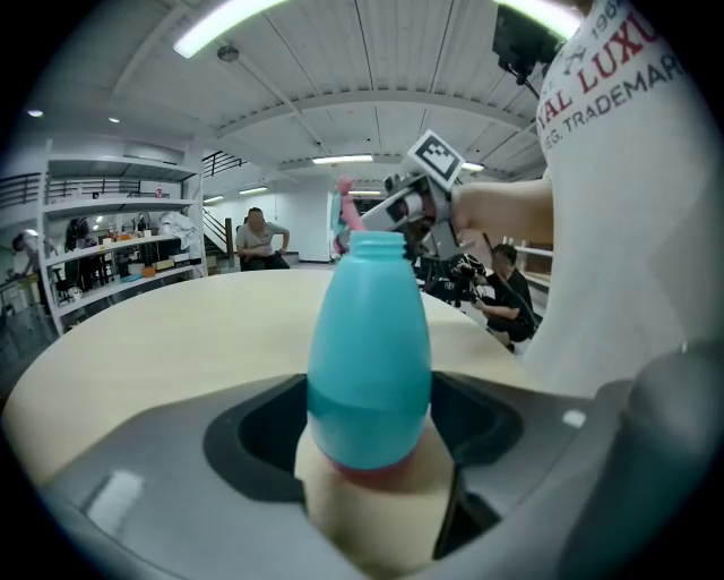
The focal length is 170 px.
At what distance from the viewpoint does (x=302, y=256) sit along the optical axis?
5323 millimetres

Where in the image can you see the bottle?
[370, 364]

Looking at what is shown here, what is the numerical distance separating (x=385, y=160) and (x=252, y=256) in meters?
3.361

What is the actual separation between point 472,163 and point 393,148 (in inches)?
62.63

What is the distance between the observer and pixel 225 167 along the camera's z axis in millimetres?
3353

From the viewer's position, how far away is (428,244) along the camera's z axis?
209 mm

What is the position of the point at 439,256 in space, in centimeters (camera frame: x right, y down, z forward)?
(10.0, -4.7, 21.4)

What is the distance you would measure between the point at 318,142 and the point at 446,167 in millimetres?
3651

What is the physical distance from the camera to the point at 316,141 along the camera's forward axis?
2553 millimetres

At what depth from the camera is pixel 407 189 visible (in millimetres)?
181

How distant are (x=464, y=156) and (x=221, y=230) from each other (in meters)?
6.770

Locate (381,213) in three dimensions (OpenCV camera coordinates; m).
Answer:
(0.020, -0.091, 0.188)

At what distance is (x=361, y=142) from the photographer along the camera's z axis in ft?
8.796

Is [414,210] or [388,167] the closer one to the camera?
[414,210]

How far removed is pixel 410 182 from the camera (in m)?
0.180

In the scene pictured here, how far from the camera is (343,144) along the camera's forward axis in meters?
2.776

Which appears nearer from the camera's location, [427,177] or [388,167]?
[427,177]
